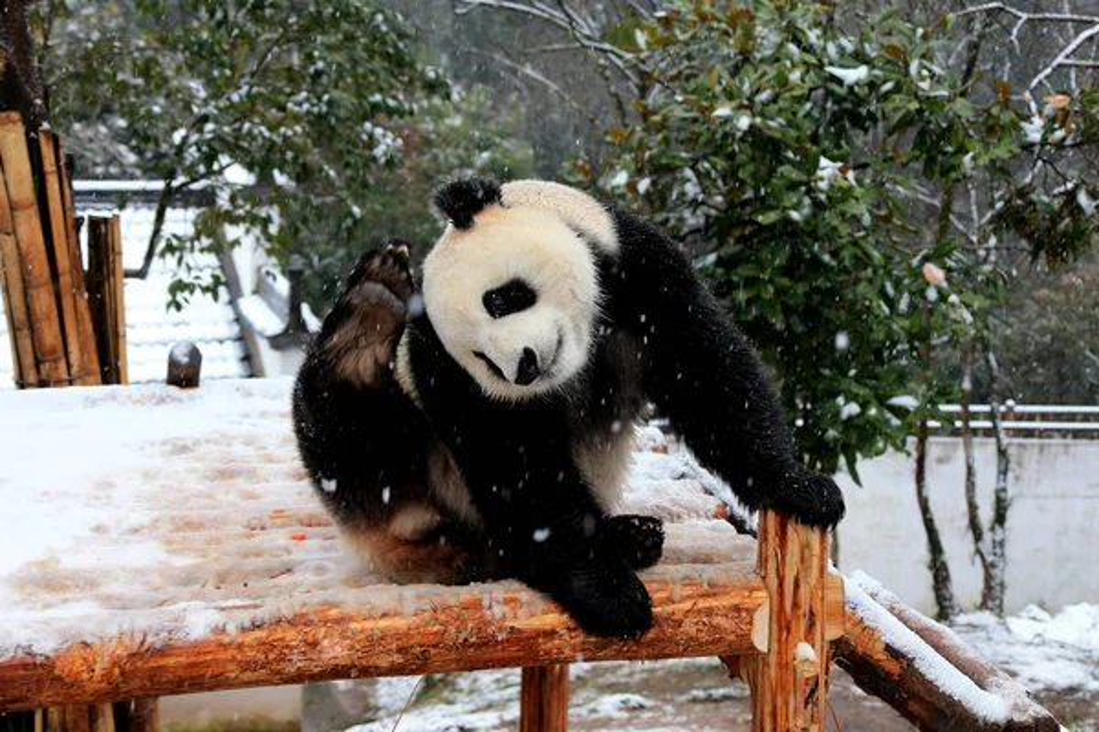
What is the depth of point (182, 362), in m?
4.09
